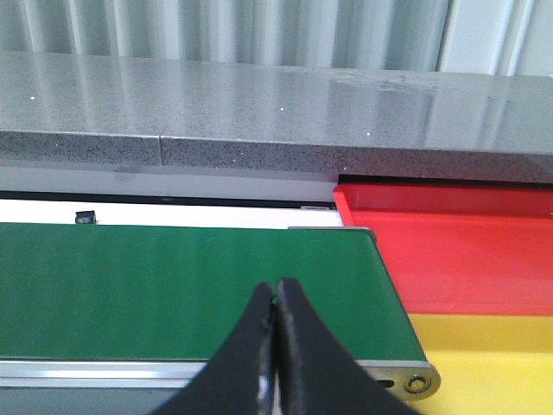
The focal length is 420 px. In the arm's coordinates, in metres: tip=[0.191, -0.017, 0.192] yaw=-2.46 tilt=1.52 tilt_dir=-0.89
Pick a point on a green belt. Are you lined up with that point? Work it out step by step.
Green belt: pixel (174, 290)
Spot straight below the gripper: below the image
Error right in the image ≈ -0.076 m
Error up in the image ≈ 0.154 m
Image right, in the arm's axes = (cos(yaw), sin(yaw)) = (cos(-2.46), sin(-2.46)) = (-0.777, -0.630)
Image up, in the arm's axes = (-sin(yaw), cos(yaw)) = (0.630, -0.777)
Move = error right × image right + error up × image up = -0.076 × (-0.777, -0.630) + 0.154 × (0.630, -0.777) = (0.156, -0.072) m
Target = tip + move = (0.191, -0.017) + (0.156, -0.072) = (0.347, -0.089) m
Length of the move = √(0.156² + (-0.072)²) = 0.172 m
Lined up (within 0.02 m)? 0.172 ≥ 0.02, so no
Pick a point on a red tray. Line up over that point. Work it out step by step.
Red tray: pixel (458, 260)
Spot straight below the gripper: below the image
Error right in the image ≈ 0.194 m
Error up in the image ≈ 0.309 m
Image right, in the arm's axes = (cos(yaw), sin(yaw)) = (cos(-2.46), sin(-2.46)) = (-0.777, -0.630)
Image up, in the arm's axes = (-sin(yaw), cos(yaw)) = (0.630, -0.777)
Move = error right × image right + error up × image up = 0.194 × (-0.777, -0.630) + 0.309 × (0.630, -0.777) = (0.044, -0.362) m
Target = tip + move = (0.191, -0.017) + (0.044, -0.362) = (0.235, -0.379) m
Length of the move = √(0.044² + (-0.362)²) = 0.365 m
Lined up before moving (within 0.02 m)? 0.365 ≥ 0.02, so no
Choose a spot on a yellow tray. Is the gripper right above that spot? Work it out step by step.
Yellow tray: pixel (484, 364)
Spot straight below the gripper: below the image
Error right in the image ≈ 0.159 m
Error up in the image ≈ 0.162 m
Image right, in the arm's axes = (cos(yaw), sin(yaw)) = (cos(-2.46), sin(-2.46)) = (-0.777, -0.630)
Image up, in the arm's axes = (-sin(yaw), cos(yaw)) = (0.630, -0.777)
Move = error right × image right + error up × image up = 0.159 × (-0.777, -0.630) + 0.162 × (0.630, -0.777) = (-0.021, -0.226) m
Target = tip + move = (0.191, -0.017) + (-0.021, -0.226) = (0.170, -0.243) m
Length of the move = √((-0.021)² + (-0.226)²) = 0.227 m
Lined up (within 0.02 m)? 0.227 ≥ 0.02, so no
